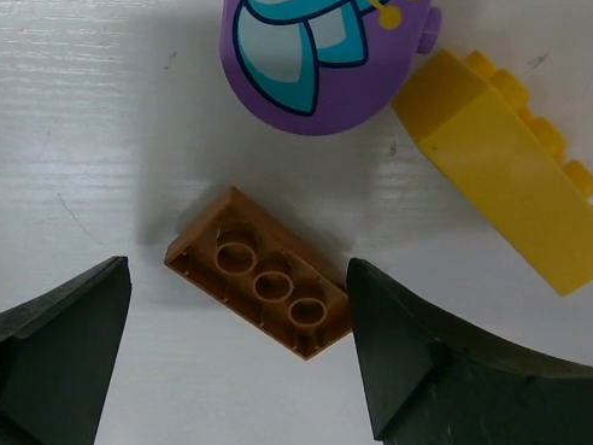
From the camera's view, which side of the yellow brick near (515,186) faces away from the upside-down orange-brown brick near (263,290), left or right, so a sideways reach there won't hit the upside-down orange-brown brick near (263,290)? right
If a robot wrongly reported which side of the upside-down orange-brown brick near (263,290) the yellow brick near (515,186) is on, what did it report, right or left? left
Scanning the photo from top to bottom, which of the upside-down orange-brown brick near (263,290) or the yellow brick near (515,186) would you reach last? the upside-down orange-brown brick
